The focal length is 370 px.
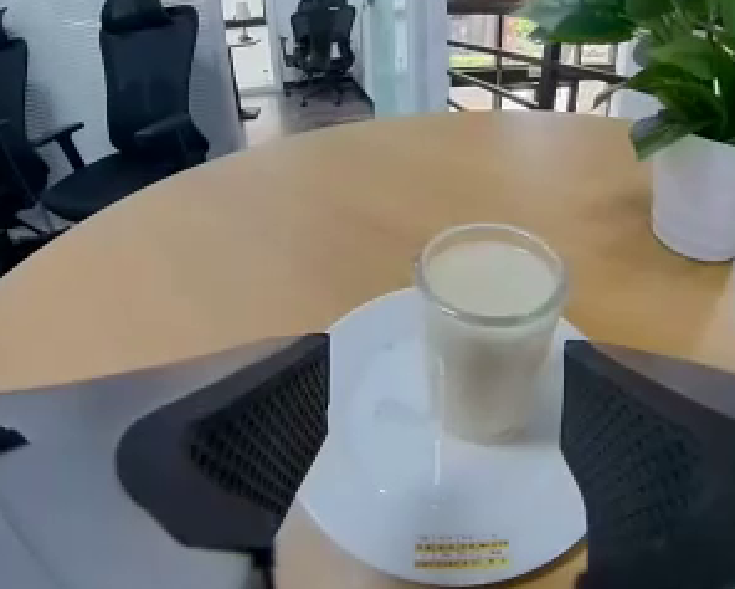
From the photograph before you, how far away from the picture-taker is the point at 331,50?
10.828ft

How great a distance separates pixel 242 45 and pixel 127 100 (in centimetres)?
283.1

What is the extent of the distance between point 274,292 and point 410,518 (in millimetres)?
167

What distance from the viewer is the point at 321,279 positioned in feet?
0.879

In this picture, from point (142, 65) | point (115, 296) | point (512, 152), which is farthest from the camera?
point (142, 65)

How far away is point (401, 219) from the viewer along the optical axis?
31.5cm

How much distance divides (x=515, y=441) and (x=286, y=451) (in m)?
0.104

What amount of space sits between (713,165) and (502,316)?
0.619ft

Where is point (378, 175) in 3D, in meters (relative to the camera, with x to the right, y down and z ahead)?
(0.010, -0.124, 0.387)

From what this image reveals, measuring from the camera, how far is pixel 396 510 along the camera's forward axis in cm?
14.6

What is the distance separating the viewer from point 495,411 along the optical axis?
0.143 m

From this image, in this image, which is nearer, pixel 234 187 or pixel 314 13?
pixel 234 187

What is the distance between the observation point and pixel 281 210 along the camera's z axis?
1.148 ft

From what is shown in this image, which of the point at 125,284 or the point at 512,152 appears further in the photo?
the point at 512,152

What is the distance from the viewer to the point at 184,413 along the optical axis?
0.194 feet

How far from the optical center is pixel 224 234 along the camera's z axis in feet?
1.073

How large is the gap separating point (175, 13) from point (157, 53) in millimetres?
171

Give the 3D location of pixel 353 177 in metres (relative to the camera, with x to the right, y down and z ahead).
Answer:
(-0.017, -0.121, 0.387)

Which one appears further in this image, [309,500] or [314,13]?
[314,13]

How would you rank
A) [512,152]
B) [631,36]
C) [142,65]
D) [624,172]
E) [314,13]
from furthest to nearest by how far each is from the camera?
[314,13] → [142,65] → [512,152] → [624,172] → [631,36]

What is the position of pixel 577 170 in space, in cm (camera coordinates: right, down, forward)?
(22.3, -12.3, 34.4)

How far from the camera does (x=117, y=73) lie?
128.0 centimetres

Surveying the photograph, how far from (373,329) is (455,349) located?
0.092 meters
